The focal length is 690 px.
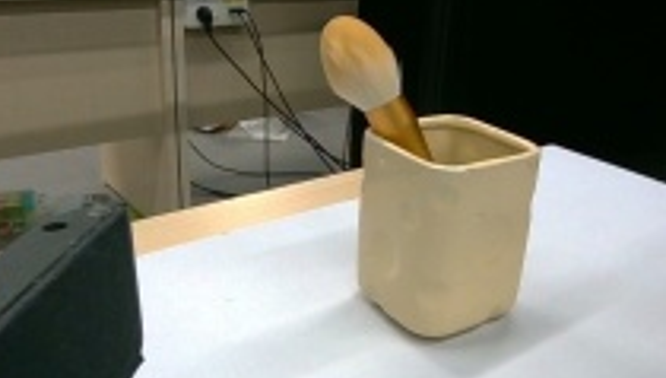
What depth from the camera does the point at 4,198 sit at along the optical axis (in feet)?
6.308

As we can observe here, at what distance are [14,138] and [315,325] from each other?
133.7cm

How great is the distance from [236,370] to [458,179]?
155 millimetres

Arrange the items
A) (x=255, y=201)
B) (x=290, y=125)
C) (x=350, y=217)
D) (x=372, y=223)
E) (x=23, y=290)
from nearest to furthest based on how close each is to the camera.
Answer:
1. (x=23, y=290)
2. (x=372, y=223)
3. (x=350, y=217)
4. (x=255, y=201)
5. (x=290, y=125)

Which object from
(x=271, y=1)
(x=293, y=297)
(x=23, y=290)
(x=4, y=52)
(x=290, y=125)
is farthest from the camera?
(x=290, y=125)

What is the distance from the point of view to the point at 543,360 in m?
0.386

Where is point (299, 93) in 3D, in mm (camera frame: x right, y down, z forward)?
(-90, -265, 1931)

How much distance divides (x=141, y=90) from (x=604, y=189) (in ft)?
4.245

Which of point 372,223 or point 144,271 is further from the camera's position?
point 144,271

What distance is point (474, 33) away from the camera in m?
1.508

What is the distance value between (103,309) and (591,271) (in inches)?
17.99

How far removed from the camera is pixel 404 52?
155.4 centimetres

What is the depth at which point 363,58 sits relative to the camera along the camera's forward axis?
373 mm

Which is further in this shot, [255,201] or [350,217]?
[255,201]

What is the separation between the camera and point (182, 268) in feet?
1.554

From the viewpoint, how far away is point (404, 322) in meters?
0.398

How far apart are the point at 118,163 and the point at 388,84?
184.9 centimetres

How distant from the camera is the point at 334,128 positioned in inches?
83.67

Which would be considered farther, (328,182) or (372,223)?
(328,182)

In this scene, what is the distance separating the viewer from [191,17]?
1.666m

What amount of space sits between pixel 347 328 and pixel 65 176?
6.842 feet

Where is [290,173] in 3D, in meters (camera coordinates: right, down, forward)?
(-0.130, -0.050, 2.167)

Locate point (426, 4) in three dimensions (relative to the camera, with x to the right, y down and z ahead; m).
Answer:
(0.209, -0.407, 1.512)
